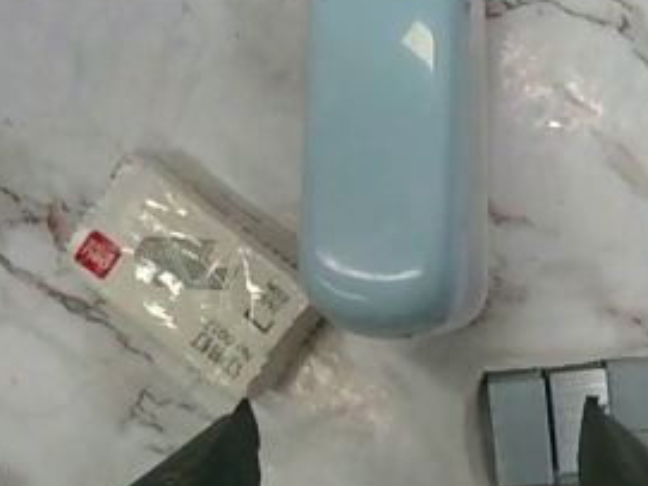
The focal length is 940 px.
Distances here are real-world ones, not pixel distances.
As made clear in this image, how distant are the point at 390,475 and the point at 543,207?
0.071 meters

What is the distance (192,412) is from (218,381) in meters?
0.023

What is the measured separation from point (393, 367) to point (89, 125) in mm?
94

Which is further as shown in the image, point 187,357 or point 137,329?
point 137,329

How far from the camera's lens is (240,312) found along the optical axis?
209 mm

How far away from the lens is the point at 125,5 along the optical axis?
236 millimetres

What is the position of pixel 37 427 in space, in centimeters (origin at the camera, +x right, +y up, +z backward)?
(-7.0, -4.6, -24.0)

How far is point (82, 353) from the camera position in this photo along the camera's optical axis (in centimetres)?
23.7

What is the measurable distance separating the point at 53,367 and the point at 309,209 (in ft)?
0.330

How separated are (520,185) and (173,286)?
80mm

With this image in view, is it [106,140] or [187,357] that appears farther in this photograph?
[106,140]

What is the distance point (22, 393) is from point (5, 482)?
23 millimetres

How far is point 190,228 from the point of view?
0.213 meters

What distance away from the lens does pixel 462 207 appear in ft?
0.552

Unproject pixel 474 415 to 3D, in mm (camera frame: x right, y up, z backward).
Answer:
(34, -39, -209)

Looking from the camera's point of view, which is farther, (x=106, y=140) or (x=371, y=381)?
(x=106, y=140)

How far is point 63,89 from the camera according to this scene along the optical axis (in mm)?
240

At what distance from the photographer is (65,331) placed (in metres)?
0.239

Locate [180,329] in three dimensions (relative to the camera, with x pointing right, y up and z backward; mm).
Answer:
(-31, -19, -213)

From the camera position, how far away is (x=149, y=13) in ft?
0.768

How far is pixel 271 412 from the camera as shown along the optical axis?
0.223m
